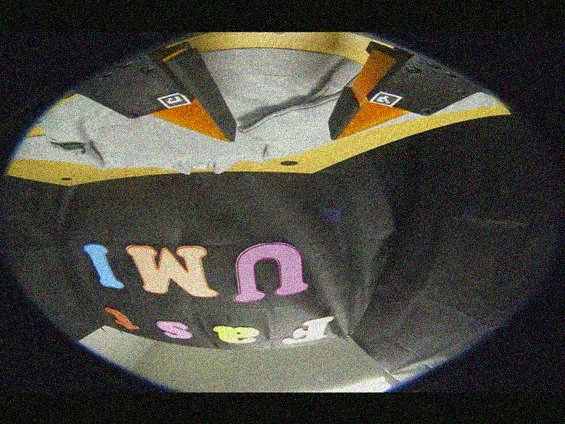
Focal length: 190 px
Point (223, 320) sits 75 cm from the camera.
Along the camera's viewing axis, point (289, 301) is 79 cm out.
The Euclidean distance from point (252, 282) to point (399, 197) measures 78 cm.
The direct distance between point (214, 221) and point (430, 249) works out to 87 cm.
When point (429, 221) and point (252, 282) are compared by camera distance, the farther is point (252, 282).
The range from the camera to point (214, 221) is 71 cm.
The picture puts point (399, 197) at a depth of 72 cm.
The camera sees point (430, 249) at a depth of 54 cm.
